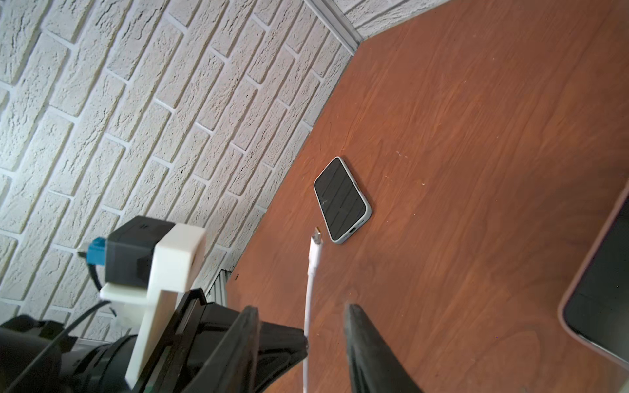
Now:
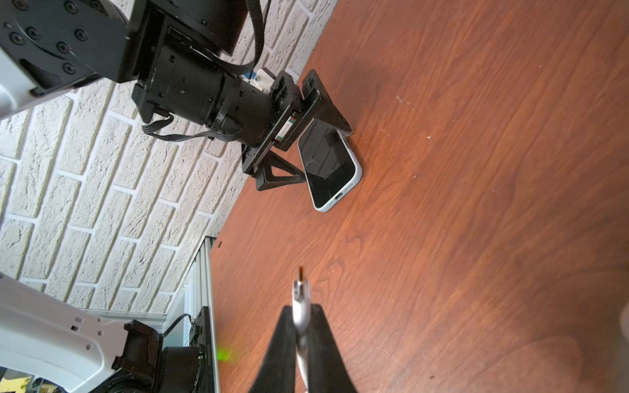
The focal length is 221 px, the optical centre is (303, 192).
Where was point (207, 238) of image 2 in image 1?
[223, 271]
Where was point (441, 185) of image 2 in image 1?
[434, 221]
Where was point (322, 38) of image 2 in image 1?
[332, 98]
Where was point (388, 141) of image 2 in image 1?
[391, 186]
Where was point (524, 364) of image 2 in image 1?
[503, 355]
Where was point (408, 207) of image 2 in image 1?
[410, 238]
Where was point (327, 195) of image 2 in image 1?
[342, 229]
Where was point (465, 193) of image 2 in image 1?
[453, 227]
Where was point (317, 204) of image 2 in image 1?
[334, 237]
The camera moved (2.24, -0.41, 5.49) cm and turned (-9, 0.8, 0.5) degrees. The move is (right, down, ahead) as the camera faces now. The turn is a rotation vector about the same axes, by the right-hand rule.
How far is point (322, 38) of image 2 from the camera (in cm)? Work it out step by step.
In image 1: (332, 98)
Lens distortion: small, but non-square pixels can throw off triangulation
Depth by eye ≈ 46.0 cm
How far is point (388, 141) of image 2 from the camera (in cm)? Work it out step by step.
In image 1: (391, 186)
Lens distortion: small
Without the rotation = (391, 186) rotated by (9, -0.8, -0.5) degrees = (389, 150)
Parallax in y = 150 - 141 = 9 px, too small to triangulate
Depth by eye ≈ 23.2 cm
